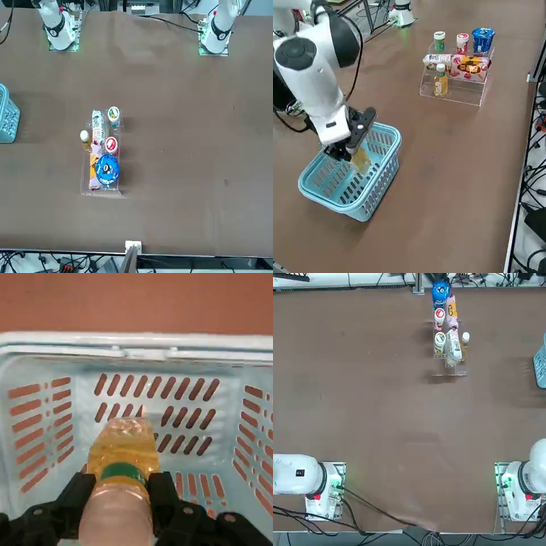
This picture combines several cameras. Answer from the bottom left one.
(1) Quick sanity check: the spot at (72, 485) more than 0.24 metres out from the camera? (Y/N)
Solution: N
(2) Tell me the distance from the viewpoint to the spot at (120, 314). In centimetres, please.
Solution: 33.1 centimetres
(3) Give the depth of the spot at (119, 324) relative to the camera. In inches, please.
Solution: 13.2 inches
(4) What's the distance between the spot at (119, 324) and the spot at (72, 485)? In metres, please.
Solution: 0.273 metres
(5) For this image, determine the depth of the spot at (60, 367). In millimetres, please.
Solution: 307 millimetres
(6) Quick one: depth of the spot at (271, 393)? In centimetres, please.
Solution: 24.3 centimetres
